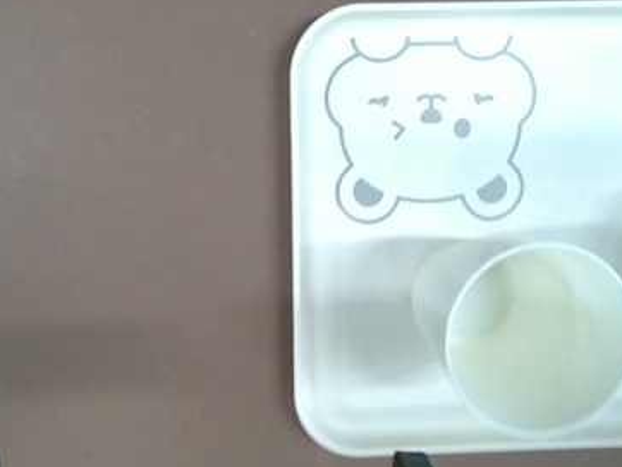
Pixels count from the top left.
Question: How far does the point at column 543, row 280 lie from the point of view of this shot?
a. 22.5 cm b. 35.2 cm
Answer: b

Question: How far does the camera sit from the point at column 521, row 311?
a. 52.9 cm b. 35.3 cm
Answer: b

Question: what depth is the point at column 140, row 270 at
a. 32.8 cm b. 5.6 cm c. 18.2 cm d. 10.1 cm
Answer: a

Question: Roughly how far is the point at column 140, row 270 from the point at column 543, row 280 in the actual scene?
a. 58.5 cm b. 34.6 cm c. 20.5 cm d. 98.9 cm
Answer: c

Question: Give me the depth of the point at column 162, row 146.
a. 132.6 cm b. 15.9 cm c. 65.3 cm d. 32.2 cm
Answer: d

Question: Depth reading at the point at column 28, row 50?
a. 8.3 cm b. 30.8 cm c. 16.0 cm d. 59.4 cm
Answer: b

